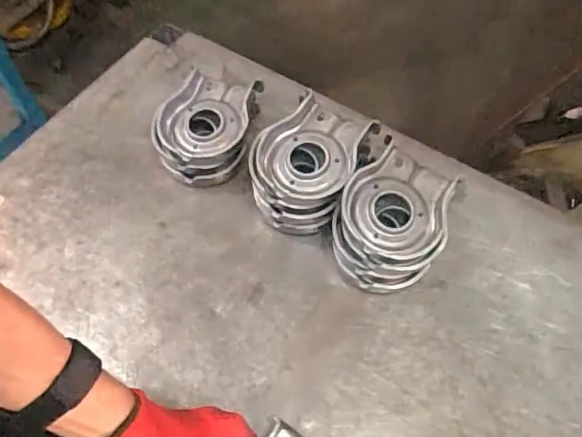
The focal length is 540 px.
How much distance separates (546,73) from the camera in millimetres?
1557

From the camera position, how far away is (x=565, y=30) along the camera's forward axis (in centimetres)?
154.7

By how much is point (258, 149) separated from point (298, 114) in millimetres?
63

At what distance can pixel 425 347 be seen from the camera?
0.535 m

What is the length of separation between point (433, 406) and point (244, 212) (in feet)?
0.931

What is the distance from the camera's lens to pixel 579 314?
553mm

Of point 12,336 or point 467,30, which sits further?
point 467,30

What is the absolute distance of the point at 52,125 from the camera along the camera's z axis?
67.9 cm

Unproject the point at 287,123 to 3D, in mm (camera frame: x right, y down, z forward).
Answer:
(-3, -105, 591)

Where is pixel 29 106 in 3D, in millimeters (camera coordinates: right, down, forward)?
(-703, -302, 1441)

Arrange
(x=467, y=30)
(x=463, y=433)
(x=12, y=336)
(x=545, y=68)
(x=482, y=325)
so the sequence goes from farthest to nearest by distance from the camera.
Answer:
1. (x=467, y=30)
2. (x=545, y=68)
3. (x=482, y=325)
4. (x=463, y=433)
5. (x=12, y=336)

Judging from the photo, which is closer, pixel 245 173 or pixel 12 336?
pixel 12 336

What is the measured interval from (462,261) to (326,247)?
0.149 meters

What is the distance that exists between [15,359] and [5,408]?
0.038m

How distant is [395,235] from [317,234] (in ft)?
0.302

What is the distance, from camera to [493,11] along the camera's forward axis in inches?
68.46

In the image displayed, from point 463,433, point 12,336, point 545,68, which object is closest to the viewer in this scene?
point 12,336

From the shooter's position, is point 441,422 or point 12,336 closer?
point 12,336

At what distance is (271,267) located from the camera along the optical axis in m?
0.580

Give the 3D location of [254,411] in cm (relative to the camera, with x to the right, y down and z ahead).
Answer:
(-3.4, 18.2, 50.5)

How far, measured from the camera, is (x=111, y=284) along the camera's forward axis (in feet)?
1.873

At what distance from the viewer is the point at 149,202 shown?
0.621 meters

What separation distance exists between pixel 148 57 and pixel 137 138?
141 mm
